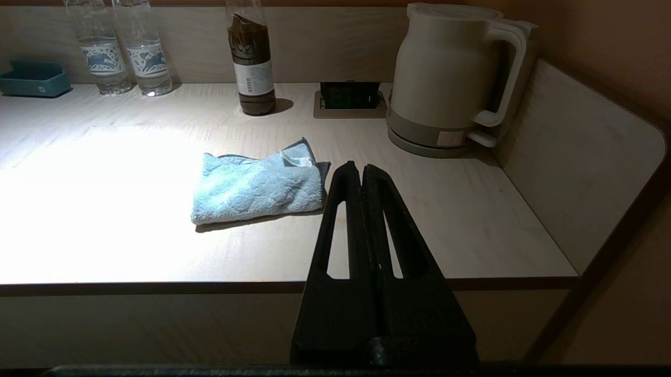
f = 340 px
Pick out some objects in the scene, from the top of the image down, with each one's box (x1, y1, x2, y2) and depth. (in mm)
clear water bottle: [113, 0, 172, 96]; 610 mm
clear water bottle: [64, 0, 132, 95]; 610 mm
beige electric kettle: [387, 3, 537, 158]; 422 mm
teal plastic tray: [0, 61, 72, 97]; 677 mm
light blue towel: [191, 138, 330, 225]; 397 mm

